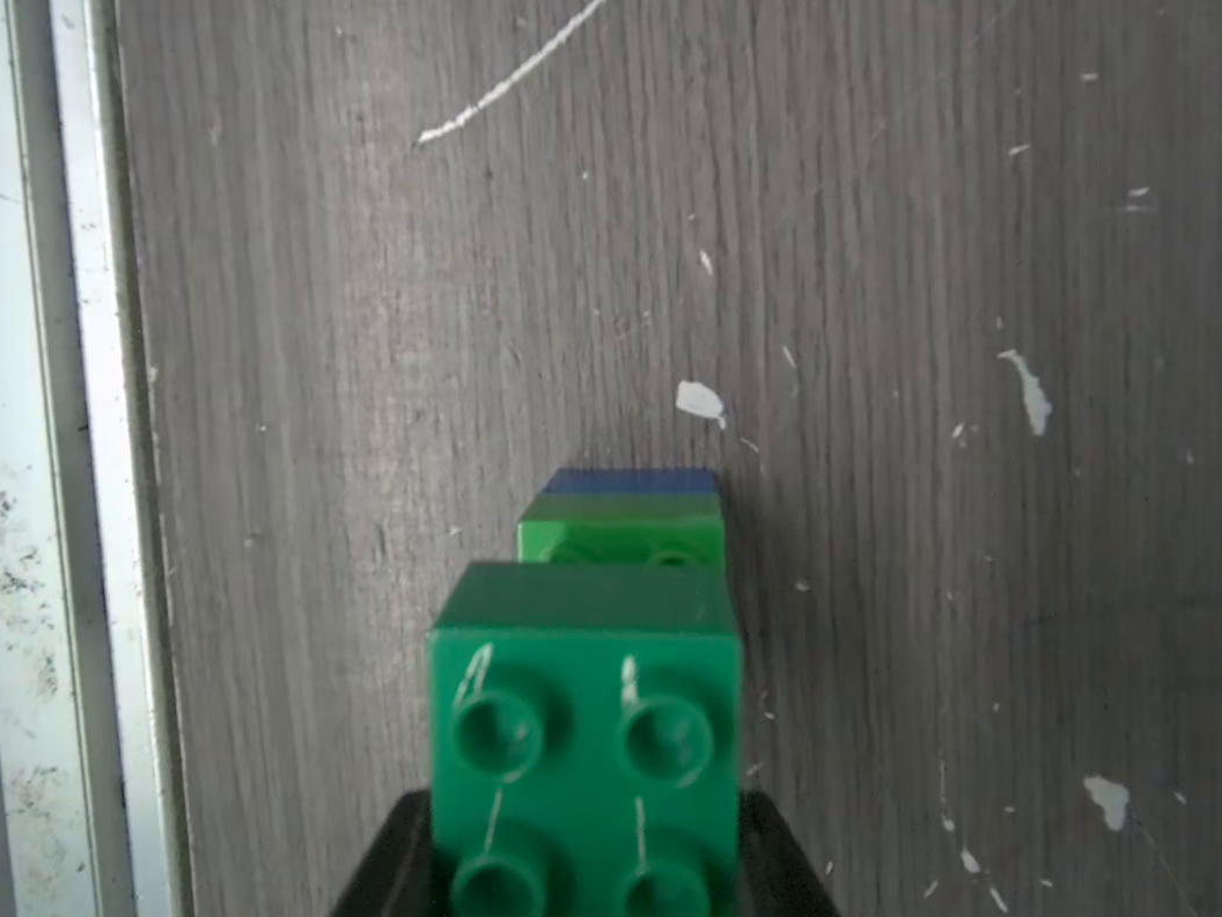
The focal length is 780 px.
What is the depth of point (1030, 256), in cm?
14.2
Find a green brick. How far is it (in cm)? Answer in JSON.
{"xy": [582, 658], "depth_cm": 7.6}
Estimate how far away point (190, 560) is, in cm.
16.8
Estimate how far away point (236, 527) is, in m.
0.166
